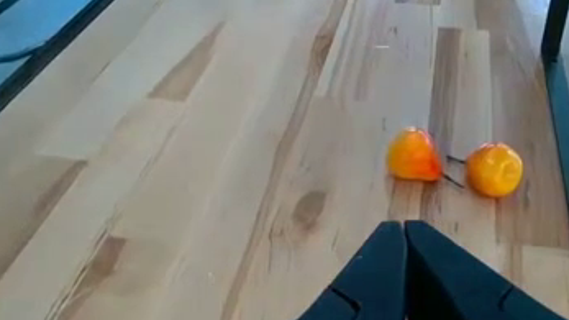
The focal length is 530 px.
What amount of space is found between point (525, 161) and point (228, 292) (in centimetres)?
19.9

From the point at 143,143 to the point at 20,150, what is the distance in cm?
8.4

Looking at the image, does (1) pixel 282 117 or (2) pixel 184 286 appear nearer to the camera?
(2) pixel 184 286

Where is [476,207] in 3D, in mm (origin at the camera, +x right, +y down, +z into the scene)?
(113, 28, 303)

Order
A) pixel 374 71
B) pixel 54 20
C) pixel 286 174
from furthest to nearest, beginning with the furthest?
pixel 54 20 > pixel 374 71 > pixel 286 174

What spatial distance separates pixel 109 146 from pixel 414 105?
0.700 ft

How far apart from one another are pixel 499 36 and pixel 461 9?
5.6cm

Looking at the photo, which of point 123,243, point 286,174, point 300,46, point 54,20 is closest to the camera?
point 123,243

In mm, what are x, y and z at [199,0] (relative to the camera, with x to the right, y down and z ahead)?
(-80, -153, 525)

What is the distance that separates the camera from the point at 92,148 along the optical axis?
0.381m

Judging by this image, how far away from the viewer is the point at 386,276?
77 mm

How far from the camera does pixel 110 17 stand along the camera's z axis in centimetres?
51.8

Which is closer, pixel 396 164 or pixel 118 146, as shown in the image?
pixel 396 164

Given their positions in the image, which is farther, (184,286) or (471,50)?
(471,50)

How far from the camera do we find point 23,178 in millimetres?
368

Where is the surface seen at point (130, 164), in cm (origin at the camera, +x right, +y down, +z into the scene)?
(-9.9, 0.3, 36.6)

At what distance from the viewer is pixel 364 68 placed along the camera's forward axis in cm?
41.9

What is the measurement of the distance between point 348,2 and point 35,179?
30.1cm

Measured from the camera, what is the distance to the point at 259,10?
501mm

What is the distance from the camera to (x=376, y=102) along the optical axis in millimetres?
386

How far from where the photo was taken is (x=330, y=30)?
46.5 centimetres

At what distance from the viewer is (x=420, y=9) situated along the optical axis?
47.8cm

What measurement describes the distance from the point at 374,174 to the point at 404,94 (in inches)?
3.40
